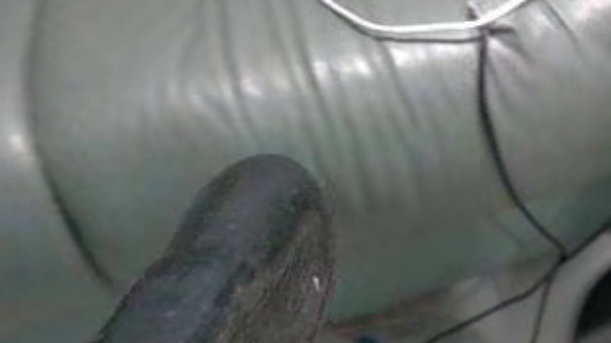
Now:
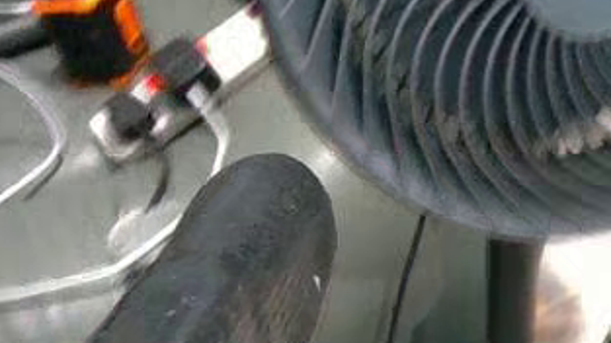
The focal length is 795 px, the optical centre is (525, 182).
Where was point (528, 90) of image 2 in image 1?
out of view
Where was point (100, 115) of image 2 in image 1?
out of view
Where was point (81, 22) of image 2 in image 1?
out of view
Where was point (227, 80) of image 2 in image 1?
out of view
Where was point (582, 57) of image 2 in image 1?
out of view
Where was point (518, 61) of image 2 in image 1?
out of view
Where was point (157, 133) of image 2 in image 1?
out of view
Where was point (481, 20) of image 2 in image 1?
out of view
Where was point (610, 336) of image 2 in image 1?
out of view
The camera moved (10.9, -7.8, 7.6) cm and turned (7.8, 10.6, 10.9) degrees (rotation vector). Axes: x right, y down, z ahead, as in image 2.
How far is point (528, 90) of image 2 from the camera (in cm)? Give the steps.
Same point in image 1: out of view, so can't triangulate
Depth by eye: about 32.4 cm
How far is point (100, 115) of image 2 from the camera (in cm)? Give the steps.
Same point in image 1: out of view, so can't triangulate
Depth by eye: about 66.4 cm
